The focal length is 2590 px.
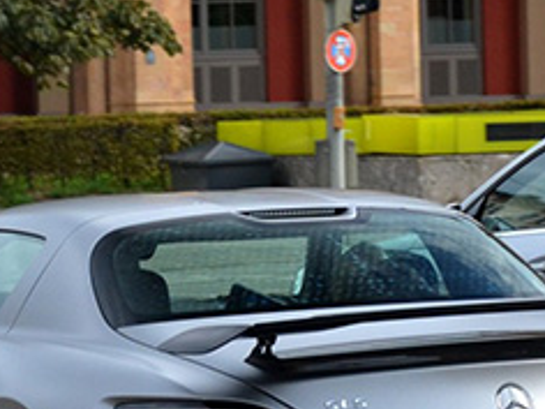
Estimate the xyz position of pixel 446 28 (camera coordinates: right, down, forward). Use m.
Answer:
(3.67, -3.69, 54.87)

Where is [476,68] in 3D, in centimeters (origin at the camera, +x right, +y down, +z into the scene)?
(430, -286, 5491)

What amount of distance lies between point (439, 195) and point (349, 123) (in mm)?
6302

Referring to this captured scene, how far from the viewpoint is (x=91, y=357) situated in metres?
6.49

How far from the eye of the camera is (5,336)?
22.7 feet

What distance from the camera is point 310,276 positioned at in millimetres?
7030

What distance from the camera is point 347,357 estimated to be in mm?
6167

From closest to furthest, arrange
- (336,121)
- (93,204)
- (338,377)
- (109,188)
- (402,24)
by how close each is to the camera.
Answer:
(338,377) → (93,204) → (336,121) → (109,188) → (402,24)

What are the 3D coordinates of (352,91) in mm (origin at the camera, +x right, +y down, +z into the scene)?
(1515, -2151, 49565)

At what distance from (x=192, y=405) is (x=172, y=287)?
0.77 m

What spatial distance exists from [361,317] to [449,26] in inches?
1925

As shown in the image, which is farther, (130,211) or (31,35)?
(31,35)

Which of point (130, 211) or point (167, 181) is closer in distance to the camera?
point (130, 211)

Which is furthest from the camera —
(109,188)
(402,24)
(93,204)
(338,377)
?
(402,24)

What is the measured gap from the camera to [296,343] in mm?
6244

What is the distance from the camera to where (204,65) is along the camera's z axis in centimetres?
5169

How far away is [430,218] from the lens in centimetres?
739

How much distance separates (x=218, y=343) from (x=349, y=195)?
4.34 feet

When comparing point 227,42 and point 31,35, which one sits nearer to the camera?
point 31,35

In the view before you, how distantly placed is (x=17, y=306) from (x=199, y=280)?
0.51 m

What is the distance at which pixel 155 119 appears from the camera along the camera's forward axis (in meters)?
38.9

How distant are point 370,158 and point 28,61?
5.46 meters

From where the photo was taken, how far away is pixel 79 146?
121 feet
